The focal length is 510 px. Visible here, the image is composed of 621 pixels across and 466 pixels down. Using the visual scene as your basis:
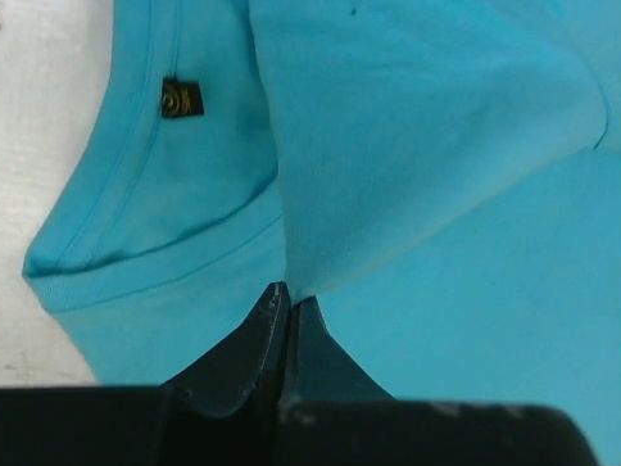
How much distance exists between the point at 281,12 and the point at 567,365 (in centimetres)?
30.1

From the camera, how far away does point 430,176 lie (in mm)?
217

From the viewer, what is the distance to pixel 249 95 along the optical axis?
20.6 centimetres

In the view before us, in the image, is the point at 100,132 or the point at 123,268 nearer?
the point at 100,132

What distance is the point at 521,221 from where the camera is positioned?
10.97 inches

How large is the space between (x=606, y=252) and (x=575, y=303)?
38 mm

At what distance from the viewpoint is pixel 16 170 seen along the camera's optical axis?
19.2cm

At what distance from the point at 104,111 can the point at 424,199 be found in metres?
0.134

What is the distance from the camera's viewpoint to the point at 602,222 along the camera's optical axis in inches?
11.74

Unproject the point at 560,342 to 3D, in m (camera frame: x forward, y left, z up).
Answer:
(0.334, -0.166, -0.073)

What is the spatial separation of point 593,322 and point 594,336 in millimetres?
14

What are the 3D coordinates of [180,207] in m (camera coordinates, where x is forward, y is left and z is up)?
(0.217, 0.056, 0.011)

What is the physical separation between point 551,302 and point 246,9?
24.8 cm

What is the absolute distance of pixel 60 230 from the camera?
20.6 cm

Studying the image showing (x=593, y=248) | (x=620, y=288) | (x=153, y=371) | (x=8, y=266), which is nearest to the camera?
(x=8, y=266)

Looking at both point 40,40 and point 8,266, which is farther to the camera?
point 8,266

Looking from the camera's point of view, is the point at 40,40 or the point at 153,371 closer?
the point at 40,40

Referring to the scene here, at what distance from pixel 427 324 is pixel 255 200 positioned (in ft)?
0.426

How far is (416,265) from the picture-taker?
0.883 ft

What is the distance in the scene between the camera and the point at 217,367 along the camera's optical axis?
0.281ft

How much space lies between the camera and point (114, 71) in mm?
186

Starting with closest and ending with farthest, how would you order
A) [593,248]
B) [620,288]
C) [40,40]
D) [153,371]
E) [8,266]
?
[40,40] → [8,266] → [153,371] → [593,248] → [620,288]

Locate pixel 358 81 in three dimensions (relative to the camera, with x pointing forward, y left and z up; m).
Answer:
(0.208, -0.020, 0.062)
